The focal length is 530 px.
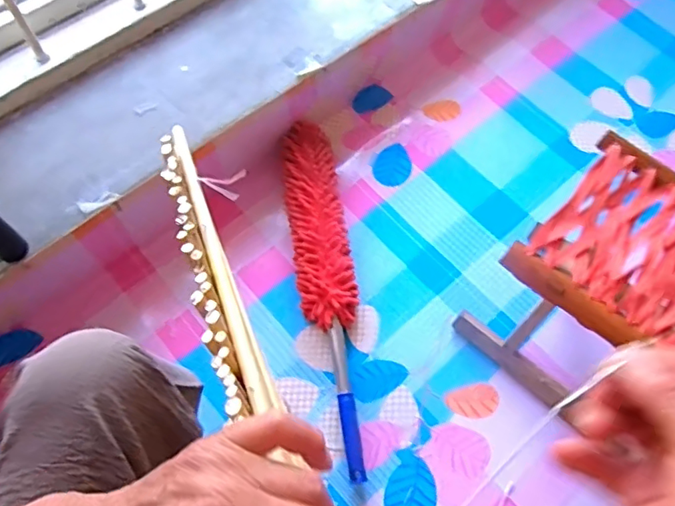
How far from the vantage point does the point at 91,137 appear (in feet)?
2.484

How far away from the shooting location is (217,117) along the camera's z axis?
75.7 centimetres

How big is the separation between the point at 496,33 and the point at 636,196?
0.551m

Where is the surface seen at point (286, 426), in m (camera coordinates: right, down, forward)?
(-0.023, 0.077, 0.237)

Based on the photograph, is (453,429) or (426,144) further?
(426,144)

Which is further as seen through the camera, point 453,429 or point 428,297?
point 428,297

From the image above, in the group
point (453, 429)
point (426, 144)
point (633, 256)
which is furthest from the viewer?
point (426, 144)

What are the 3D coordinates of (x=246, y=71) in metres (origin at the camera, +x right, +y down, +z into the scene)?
(-0.137, -0.271, 0.799)

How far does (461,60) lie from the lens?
1.026 meters

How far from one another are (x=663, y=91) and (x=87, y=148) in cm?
99.5

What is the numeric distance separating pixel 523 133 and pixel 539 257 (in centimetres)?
44.6

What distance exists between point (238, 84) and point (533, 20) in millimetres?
634

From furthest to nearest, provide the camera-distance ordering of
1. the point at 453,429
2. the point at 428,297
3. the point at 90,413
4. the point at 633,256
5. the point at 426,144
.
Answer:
the point at 426,144
the point at 428,297
the point at 453,429
the point at 633,256
the point at 90,413

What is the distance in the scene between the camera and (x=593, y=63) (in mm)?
1026

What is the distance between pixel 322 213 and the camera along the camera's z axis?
798 mm

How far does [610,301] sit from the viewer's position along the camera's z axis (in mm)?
568

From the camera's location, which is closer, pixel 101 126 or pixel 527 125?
pixel 101 126

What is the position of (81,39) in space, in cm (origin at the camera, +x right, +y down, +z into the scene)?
(-37.5, -31.3, 78.1)

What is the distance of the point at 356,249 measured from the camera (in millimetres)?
875

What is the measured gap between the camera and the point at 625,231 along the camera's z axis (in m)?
0.613

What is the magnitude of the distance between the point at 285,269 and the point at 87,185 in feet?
0.998

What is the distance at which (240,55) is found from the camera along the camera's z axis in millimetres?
815

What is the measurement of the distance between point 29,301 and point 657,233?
0.845 meters
